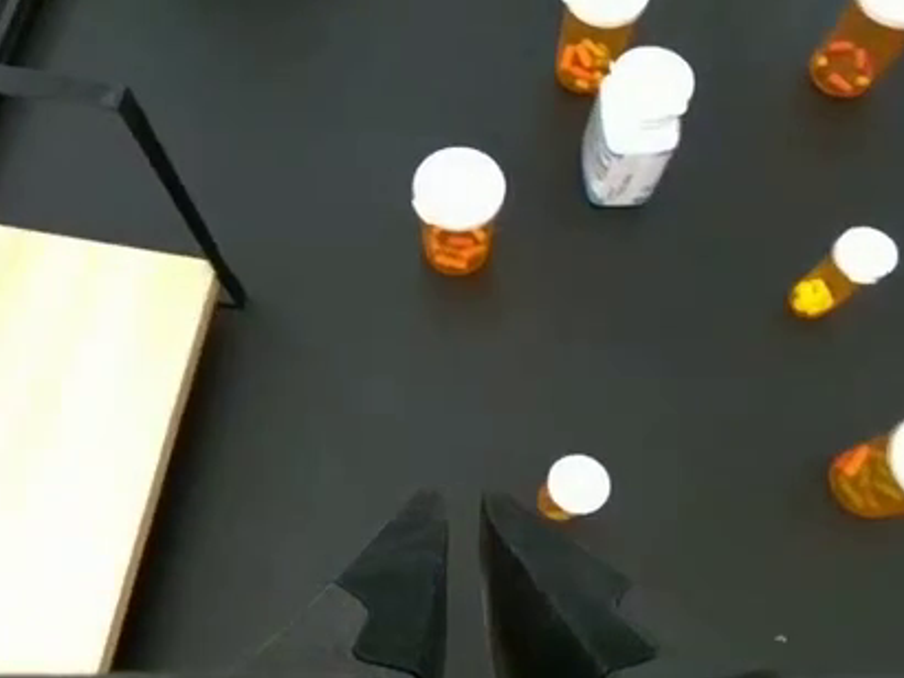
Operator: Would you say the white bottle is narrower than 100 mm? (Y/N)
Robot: Y
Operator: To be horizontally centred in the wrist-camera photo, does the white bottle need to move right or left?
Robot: left
